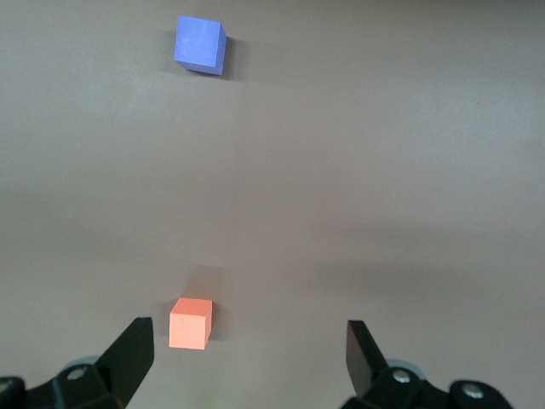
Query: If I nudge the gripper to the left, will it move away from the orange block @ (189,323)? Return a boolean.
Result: False
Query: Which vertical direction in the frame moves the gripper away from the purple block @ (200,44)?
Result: Down
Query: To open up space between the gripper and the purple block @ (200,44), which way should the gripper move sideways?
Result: Right
